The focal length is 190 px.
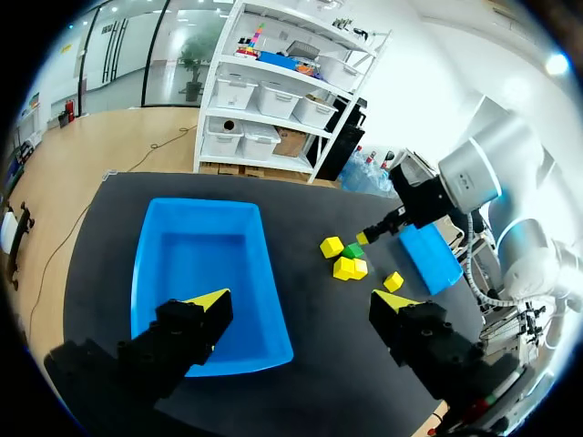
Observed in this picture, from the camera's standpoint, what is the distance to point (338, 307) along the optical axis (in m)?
0.309

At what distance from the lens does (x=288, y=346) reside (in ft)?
0.574

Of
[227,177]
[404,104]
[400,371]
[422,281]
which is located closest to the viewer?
[400,371]

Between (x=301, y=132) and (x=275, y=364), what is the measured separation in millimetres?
1728

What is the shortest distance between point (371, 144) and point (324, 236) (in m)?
2.400

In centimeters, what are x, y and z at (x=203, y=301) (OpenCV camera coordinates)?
(-5.1, 4.1, 8.5)

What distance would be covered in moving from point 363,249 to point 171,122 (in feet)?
7.949

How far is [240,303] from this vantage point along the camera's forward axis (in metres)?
0.248

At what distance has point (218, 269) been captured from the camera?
0.268m

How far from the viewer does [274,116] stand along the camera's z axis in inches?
50.65

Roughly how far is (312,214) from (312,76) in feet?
4.505

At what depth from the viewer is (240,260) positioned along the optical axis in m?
0.293

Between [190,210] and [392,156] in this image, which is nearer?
[190,210]

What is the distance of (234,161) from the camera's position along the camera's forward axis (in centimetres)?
145.7

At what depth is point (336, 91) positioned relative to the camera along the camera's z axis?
1.214 m

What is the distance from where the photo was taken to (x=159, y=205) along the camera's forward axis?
8.74 inches

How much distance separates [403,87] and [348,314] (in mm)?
2695

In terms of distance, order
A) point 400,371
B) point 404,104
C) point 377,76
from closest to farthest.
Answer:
1. point 400,371
2. point 377,76
3. point 404,104

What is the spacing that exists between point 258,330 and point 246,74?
1.869 m

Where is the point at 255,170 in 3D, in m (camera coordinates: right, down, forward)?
(-0.407, -0.470, 1.659)

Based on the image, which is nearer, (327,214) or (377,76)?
(327,214)

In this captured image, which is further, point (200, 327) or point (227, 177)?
point (227, 177)

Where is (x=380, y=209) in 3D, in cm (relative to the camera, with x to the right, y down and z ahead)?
(27.1, -4.4, 61.3)
